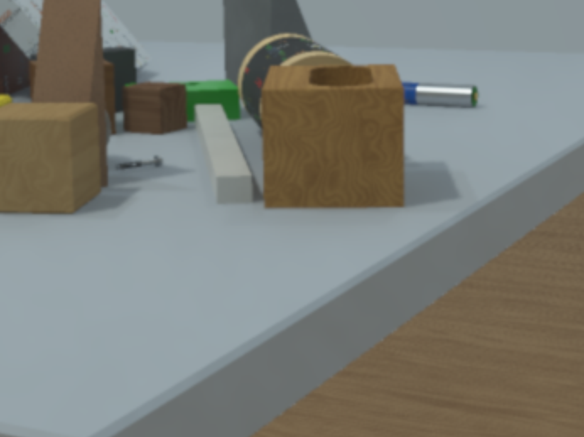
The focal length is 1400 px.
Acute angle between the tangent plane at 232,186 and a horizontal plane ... 90 deg
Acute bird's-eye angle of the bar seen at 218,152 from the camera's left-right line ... 84 deg
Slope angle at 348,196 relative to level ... 90 deg
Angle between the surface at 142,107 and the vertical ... 0 deg
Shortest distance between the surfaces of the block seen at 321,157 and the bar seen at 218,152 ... 6 millimeters
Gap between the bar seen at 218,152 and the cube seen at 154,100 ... 5 millimeters
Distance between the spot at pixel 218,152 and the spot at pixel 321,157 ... 85 millimeters
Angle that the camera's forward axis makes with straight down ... 77 deg
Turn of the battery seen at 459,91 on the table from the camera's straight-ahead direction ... 64 deg
